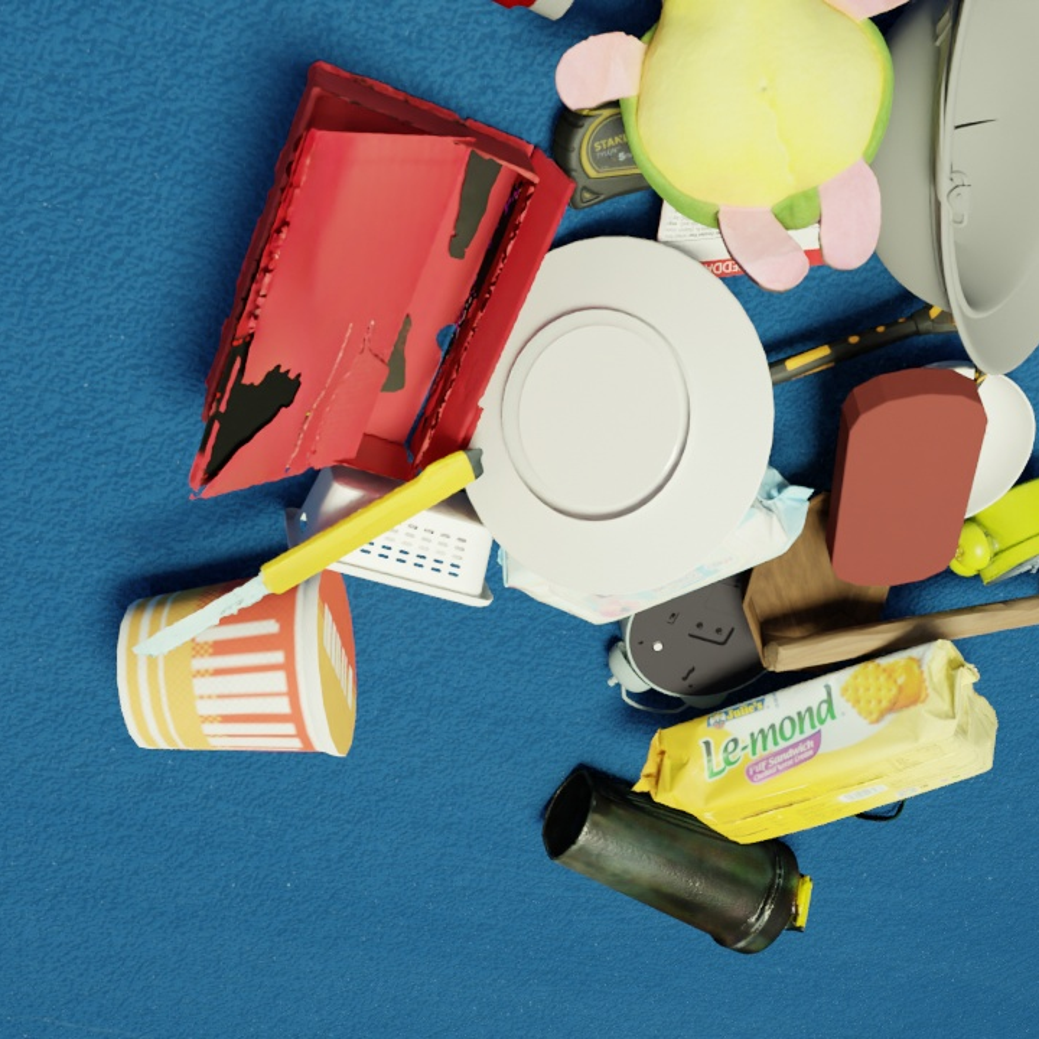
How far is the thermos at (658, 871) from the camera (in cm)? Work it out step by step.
Opposite edges: (542, 813), (800, 914)
True span parallel to the image plane ≈ 21.6 cm
Span in pixels = √((800 − 542)² + (914 − 813)²) = 277 px
Focal length ≈ 1320 px
Depth = focal length × true span / span in pixels = 1320 × 21.6 / 277 = 102.9 cm
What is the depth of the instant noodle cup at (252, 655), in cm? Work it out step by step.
Opposite edges: (116, 664), (356, 664)
True span parallel to the image plane ≈ 15.1 cm
Span in pixels = 356 − 116 = 240 px
Depth = focal length × true span / span in pixels = 1320 × 15.1 / 240 = 83.0 cm
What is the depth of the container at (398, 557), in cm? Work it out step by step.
Opposite edges: (287, 510), (490, 560)
True span parallel to the image plane ≈ 13.1 cm
Span in pixels = √((490 − 287)² + (560 − 510)²) = 209 px
Depth = focal length × true span / span in pixels = 1320 × 13.1 / 209 = 82.7 cm
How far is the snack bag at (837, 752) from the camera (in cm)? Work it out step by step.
Opposite edges: (634, 789), (978, 674)
True span parallel to the image plane ≈ 25.7 cm
Span in pixels = √((978 − 634)² + (789 − 674)²) = 363 px
Depth = focal length × true span / span in pixels = 1320 × 25.7 / 363 = 93.5 cm
